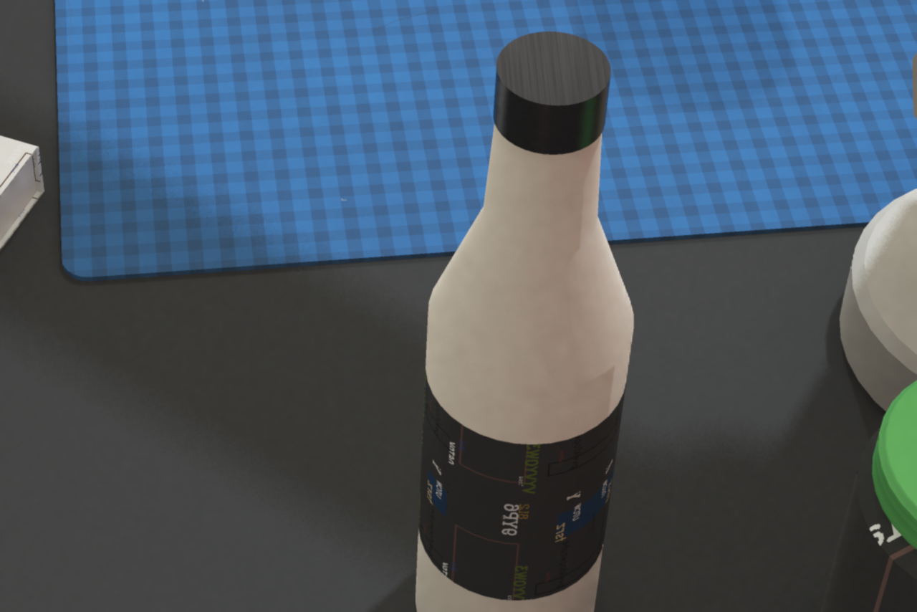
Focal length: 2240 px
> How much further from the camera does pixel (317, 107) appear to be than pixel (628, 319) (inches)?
Approximately 11 inches
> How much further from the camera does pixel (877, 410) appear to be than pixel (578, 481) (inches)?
Approximately 6 inches
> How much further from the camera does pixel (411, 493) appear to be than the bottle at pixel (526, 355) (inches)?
Approximately 6 inches
